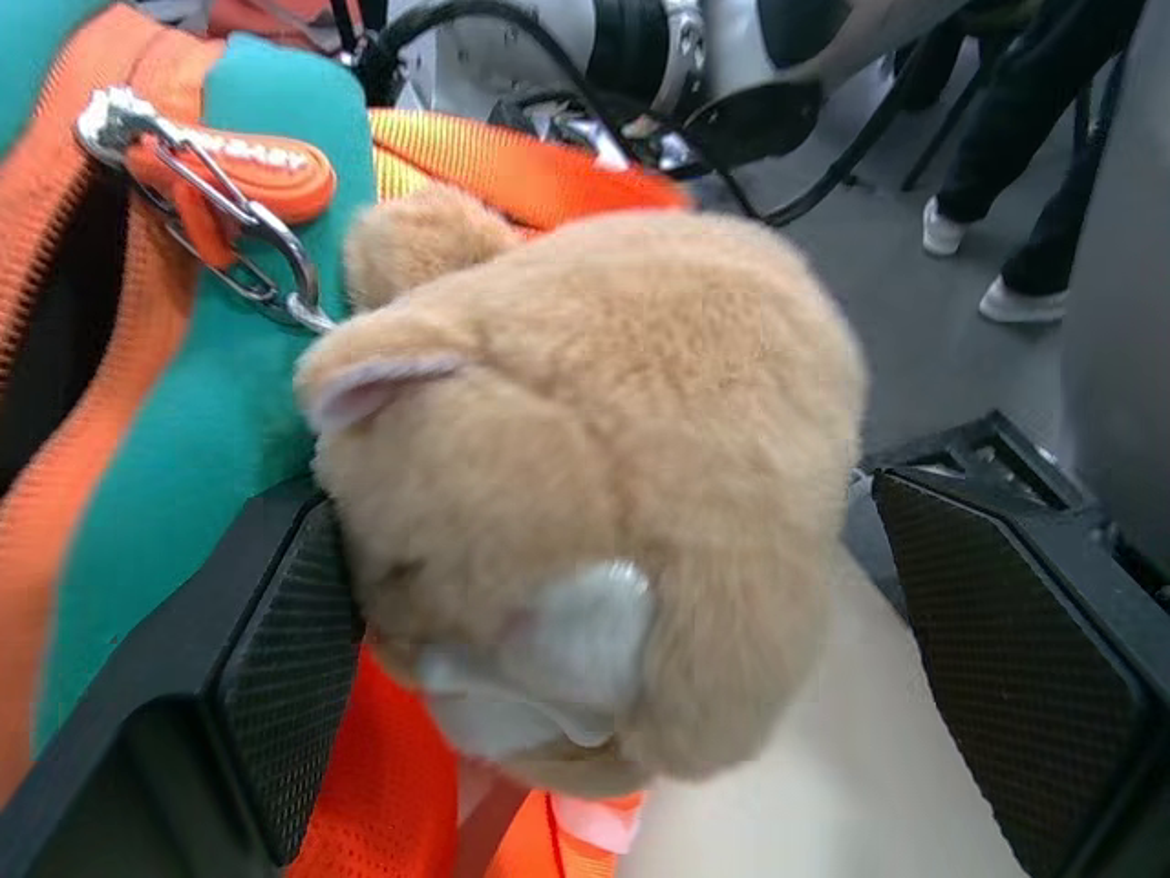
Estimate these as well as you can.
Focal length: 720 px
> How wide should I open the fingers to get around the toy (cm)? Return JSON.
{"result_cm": 6.0}
